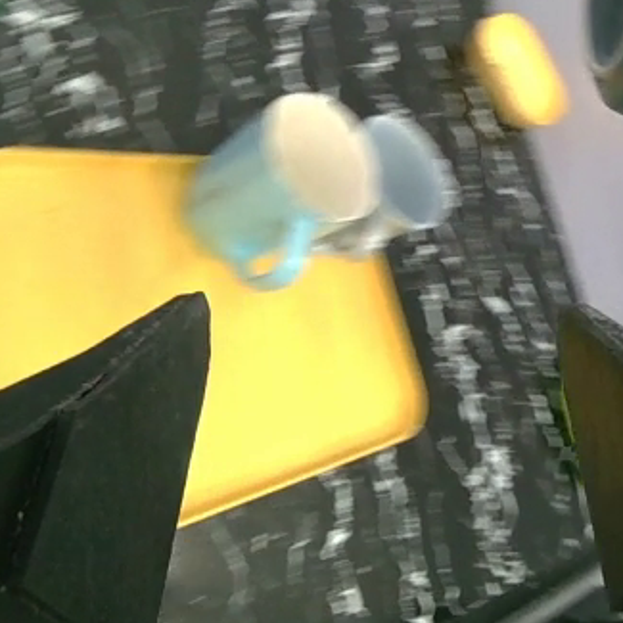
Compute the lateral displacement of the yellow tray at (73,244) from the center of the fingertips. Use a full sentence.
Seen from the wrist camera, the yellow tray is offset from the fingertips by 184 millimeters left.
Distance from the jaw tips to the yellow tray along the approach axis? Use a full sentence.
Measured along the approach axis, the fingertips are short of the yellow tray by 183 millimeters.
